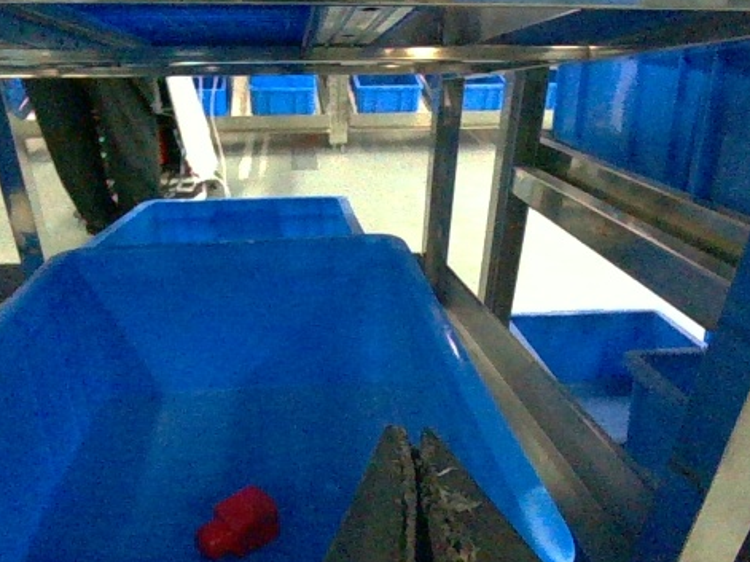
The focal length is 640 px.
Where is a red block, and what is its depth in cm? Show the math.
Location: (241, 521)
Endpoints: (198, 547), (275, 505)
Size in the image = sqrt((275 - 198)**2 + (547 - 505)**2) = 88 px
Actual size ~ 6.3 cm
Depth = focal length * actual size / size in the image = 640 * 6.3 / 88 = 45.8 cm
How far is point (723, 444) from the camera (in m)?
0.336
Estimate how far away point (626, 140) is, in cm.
78.7
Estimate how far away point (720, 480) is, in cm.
34.6
